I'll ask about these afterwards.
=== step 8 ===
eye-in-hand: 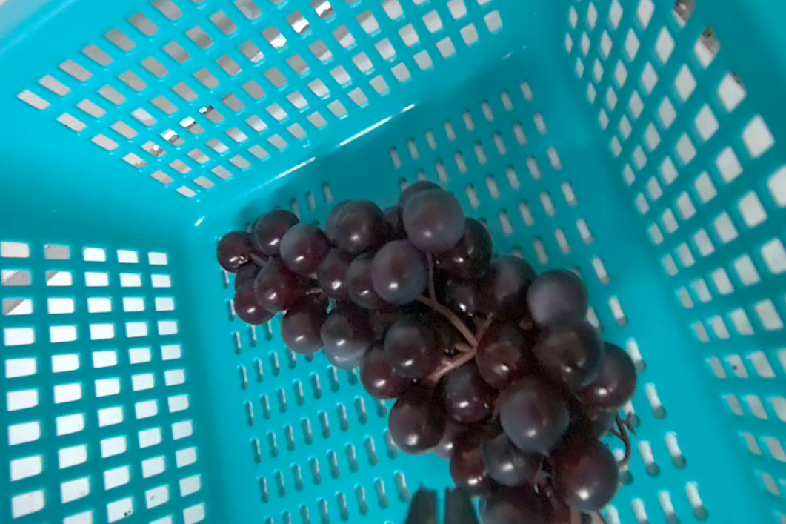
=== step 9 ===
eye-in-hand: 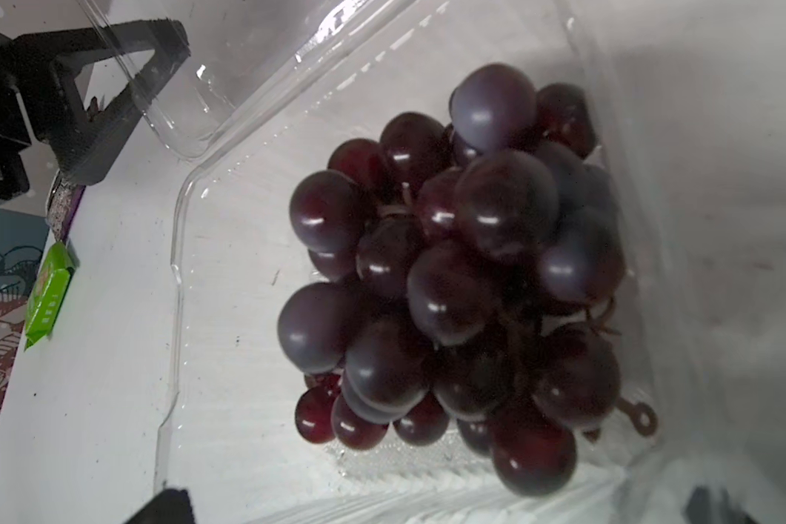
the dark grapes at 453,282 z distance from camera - 103mm
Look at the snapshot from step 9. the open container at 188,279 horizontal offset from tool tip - left by 154mm
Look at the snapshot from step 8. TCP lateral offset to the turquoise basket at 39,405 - left by 141mm
